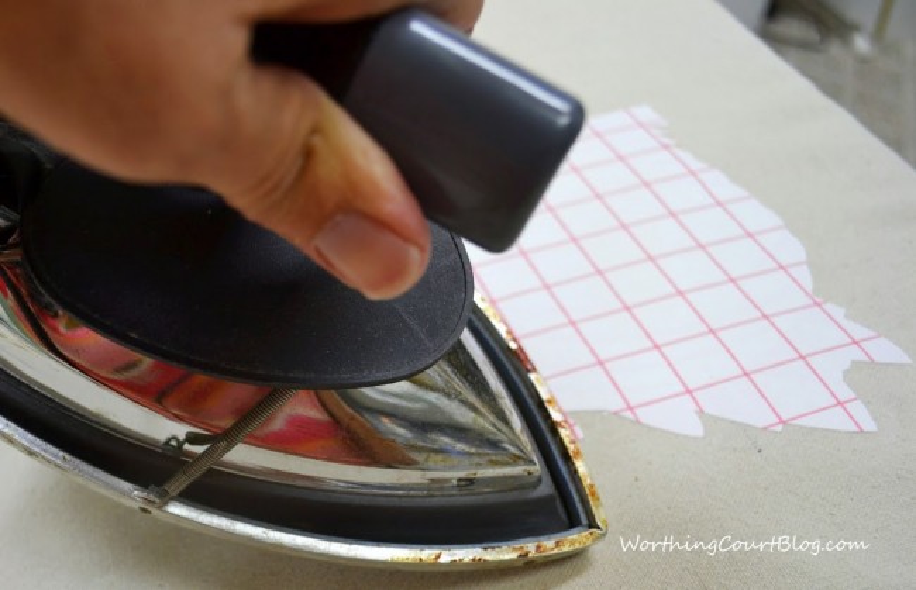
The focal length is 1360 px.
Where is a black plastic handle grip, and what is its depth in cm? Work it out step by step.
Position in the image: (441, 114)
Opposite edges: (264, 24), (546, 185)
Span in the image = sqrt((546 - 264)^2 + (185 - 24)^2) = 325 px
Physical span ≈ 7.0 cm
Depth = focal length * physical span / span in the image = 1360 * 7.0 / 325 = 29.3 cm
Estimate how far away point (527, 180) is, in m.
0.293
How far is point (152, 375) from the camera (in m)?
0.402
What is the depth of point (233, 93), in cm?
27.0
